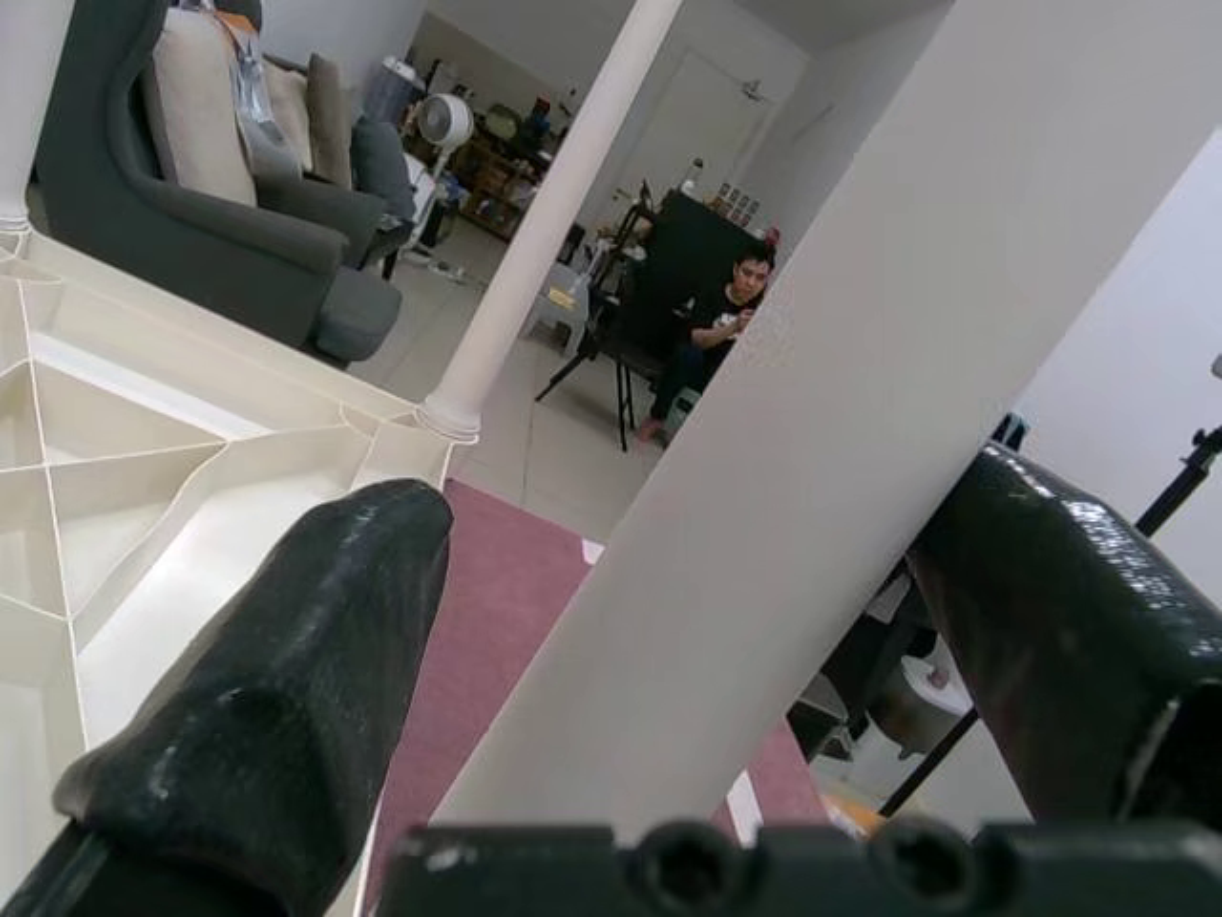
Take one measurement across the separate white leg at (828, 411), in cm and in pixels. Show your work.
Physical size ≈ 2.7 cm
Endpoints: (738, 349), (943, 491)
Size in pixels = sqrt((943 - 738)^2 + (491 - 349)^2) = 249 px
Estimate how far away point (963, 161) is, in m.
0.075
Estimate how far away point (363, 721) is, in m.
0.069
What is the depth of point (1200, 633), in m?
0.060
